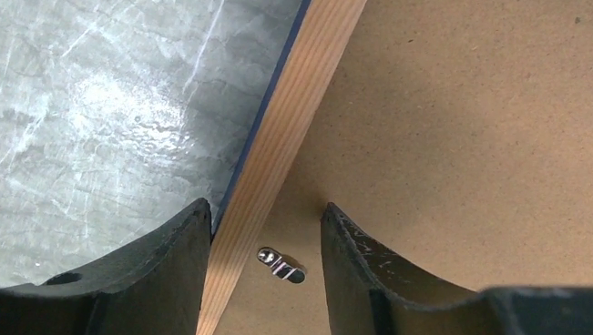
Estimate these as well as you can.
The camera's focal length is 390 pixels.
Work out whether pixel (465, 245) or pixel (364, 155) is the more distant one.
pixel (465, 245)
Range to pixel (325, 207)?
146 millimetres
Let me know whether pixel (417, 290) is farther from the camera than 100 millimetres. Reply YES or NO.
NO
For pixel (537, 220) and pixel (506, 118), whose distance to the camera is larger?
pixel (537, 220)
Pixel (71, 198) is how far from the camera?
152 millimetres
